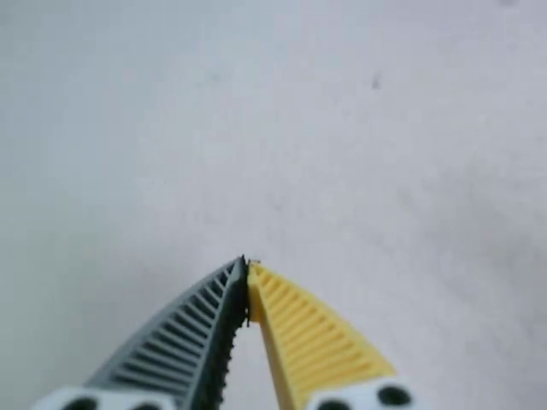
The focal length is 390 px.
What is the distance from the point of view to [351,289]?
0.230 metres

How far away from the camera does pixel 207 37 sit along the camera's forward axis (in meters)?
0.387

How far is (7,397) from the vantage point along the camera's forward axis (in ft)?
0.769

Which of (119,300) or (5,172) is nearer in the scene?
(119,300)

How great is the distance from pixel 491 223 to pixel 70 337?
0.893 ft

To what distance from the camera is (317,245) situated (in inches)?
9.73

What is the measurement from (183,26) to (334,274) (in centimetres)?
31.5

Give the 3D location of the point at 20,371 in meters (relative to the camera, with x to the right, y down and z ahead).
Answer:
(-0.160, 0.104, 0.242)

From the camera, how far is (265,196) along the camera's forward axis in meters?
0.273

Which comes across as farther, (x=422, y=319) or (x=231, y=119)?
(x=231, y=119)

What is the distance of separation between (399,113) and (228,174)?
13.7cm

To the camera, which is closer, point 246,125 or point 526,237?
point 526,237

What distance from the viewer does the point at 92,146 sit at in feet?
1.116

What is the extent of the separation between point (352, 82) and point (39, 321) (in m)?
0.290

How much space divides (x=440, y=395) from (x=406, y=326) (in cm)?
3.6

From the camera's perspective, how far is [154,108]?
346 mm

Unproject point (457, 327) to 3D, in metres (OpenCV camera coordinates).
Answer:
(0.099, 0.065, 0.210)

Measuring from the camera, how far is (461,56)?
30.9cm

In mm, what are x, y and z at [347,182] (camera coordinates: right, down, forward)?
(50, -17, 267)

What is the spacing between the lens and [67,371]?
9.33 inches

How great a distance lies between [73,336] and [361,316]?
181 millimetres
